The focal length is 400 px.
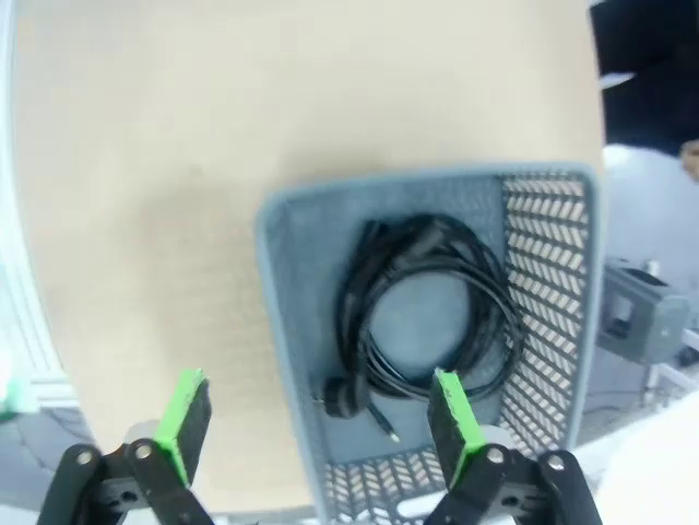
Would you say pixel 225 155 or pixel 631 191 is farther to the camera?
pixel 631 191

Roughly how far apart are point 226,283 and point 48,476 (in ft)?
6.004

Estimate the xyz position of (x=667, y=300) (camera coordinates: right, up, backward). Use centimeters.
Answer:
(106.2, -9.4, -102.3)

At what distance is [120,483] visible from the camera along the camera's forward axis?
8.3 cm

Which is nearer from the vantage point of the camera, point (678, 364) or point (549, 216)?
point (549, 216)

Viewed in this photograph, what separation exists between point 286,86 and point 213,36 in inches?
3.08

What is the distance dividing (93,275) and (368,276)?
249mm

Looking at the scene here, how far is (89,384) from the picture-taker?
0.336 m

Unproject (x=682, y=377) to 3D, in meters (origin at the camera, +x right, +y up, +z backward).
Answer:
(1.633, -0.520, -1.408)

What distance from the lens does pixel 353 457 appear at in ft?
1.294

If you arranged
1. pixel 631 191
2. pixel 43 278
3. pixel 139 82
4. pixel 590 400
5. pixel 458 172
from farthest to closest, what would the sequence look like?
1. pixel 590 400
2. pixel 631 191
3. pixel 43 278
4. pixel 139 82
5. pixel 458 172

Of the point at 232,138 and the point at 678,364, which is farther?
the point at 678,364

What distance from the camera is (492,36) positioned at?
0.306m

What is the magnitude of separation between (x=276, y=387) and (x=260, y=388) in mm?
16

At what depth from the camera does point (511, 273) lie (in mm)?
352

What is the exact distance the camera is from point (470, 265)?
33.2 cm

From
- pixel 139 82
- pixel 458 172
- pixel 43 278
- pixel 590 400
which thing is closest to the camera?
pixel 458 172

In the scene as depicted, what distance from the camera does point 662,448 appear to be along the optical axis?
521 mm

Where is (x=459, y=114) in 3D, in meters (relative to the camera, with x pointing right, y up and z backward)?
(0.097, 0.138, -0.323)

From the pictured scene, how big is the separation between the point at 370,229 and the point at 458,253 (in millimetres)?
82

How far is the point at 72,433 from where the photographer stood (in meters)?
1.249

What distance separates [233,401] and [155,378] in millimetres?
80

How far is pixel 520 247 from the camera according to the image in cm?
33.1
